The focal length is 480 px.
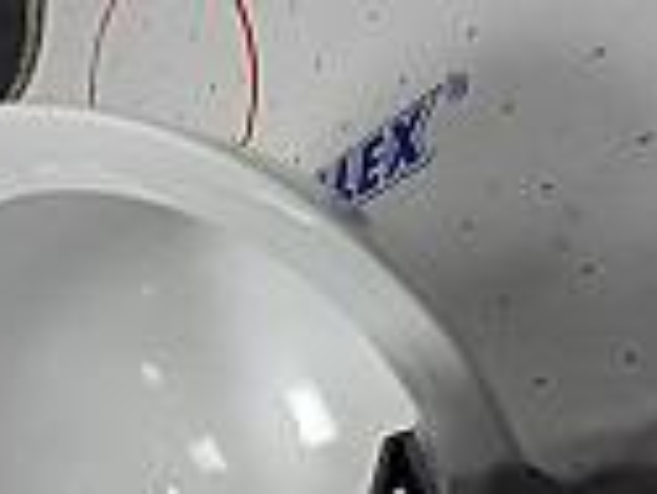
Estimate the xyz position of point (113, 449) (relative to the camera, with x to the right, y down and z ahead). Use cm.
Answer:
(-7.3, 7.0, 17.1)

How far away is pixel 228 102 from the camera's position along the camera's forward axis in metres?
0.198

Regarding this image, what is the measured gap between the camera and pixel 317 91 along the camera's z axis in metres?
0.174

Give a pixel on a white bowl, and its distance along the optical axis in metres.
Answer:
[155,344], 0.162 metres

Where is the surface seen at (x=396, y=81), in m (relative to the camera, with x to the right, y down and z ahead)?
(0.023, -0.054, 0.154)

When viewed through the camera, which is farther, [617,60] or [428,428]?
[617,60]

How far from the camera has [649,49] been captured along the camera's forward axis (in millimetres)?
110

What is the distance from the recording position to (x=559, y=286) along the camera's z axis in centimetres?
13.0

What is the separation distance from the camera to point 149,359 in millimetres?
164

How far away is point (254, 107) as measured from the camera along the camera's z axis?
0.637 ft

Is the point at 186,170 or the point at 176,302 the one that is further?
the point at 176,302

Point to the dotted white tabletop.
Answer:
[617,223]

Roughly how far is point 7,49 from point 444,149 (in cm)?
28.8

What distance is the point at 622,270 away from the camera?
0.391 feet

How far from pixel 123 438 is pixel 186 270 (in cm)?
6.7

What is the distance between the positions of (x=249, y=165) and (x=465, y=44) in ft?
0.295

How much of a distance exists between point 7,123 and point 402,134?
104mm

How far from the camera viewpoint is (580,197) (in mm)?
124

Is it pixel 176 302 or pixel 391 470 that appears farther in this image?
pixel 176 302
